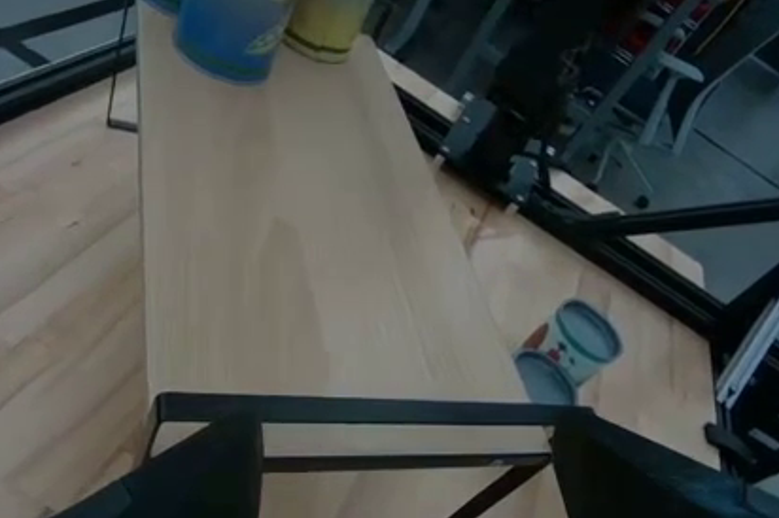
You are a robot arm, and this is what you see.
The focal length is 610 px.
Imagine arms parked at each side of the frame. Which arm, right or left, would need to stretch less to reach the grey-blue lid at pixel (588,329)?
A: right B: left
A
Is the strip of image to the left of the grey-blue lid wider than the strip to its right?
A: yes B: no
A
